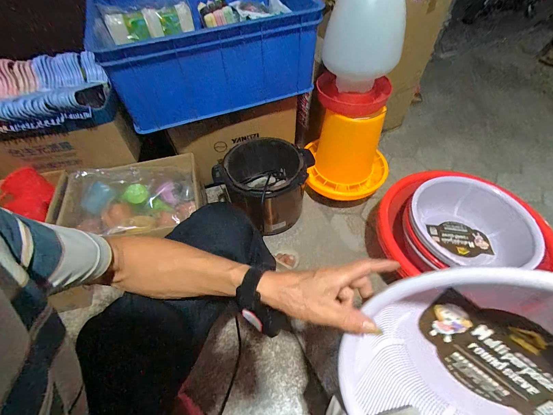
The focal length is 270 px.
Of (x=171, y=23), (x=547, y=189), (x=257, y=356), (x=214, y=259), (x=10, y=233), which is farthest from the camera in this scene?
(x=547, y=189)

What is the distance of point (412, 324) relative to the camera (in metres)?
0.405

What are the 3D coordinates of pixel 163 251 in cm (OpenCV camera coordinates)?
(-15.7, 6.1, 36.9)

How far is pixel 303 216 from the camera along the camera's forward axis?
101.6cm

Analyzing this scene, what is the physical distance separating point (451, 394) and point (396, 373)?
0.077 metres

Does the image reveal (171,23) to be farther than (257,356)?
Yes

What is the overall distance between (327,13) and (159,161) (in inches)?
29.70

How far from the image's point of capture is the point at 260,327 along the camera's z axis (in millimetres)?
366

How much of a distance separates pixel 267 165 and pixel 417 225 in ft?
1.849

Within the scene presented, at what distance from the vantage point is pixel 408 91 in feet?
4.201

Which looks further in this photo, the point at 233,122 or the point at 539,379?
the point at 233,122

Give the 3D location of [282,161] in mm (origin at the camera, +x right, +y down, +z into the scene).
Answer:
(22, -168, 976)

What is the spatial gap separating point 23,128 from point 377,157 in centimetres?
113.6

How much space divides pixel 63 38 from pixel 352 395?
1.140 m

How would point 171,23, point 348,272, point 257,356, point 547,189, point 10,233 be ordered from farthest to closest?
1. point 547,189
2. point 171,23
3. point 257,356
4. point 348,272
5. point 10,233

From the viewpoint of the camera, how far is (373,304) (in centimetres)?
31.6

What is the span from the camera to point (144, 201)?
0.906m

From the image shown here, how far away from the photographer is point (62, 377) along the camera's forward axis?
0.906 feet

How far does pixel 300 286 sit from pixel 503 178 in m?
1.326

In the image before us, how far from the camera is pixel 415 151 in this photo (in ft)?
4.232

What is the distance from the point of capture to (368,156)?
3.192 ft

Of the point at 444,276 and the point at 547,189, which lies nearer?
the point at 444,276

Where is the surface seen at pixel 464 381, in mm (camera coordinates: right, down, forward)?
(271, 251, 384)
